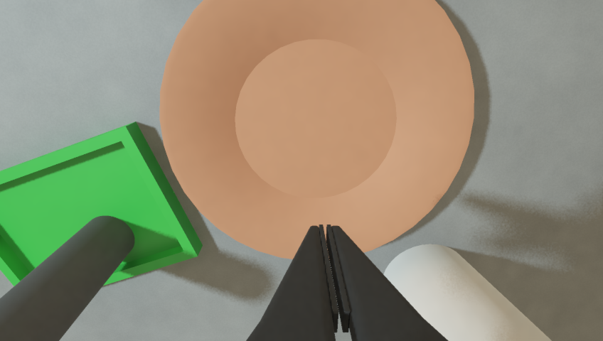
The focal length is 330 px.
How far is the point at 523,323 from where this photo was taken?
12.9 cm

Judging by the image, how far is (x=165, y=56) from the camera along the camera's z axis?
15.2cm

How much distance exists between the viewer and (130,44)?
0.491 ft

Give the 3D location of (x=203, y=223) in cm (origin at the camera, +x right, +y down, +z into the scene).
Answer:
(-5.5, 3.0, 18.4)

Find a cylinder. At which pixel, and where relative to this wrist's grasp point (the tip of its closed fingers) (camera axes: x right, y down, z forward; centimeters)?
[65, 282], offset (-10.3, 2.8, 3.9)

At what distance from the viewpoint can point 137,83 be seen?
0.156 metres

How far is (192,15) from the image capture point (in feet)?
0.430

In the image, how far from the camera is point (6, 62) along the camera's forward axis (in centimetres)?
15.2

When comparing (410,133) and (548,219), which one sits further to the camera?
(548,219)

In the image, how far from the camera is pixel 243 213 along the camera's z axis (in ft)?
0.551

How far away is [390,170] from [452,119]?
0.037 m

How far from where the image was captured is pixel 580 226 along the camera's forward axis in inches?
7.41

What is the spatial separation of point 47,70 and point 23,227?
0.293 feet

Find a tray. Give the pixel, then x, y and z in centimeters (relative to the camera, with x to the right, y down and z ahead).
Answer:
(88,196), at (-11.3, 1.4, 17.4)

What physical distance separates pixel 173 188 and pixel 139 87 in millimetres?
54

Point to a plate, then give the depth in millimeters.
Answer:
(316, 116), 159 millimeters

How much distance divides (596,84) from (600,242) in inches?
3.78

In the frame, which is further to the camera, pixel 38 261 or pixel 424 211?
pixel 38 261

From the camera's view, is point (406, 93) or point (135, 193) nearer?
point (406, 93)

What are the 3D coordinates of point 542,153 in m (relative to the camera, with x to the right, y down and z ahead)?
(0.126, -0.009, 0.172)
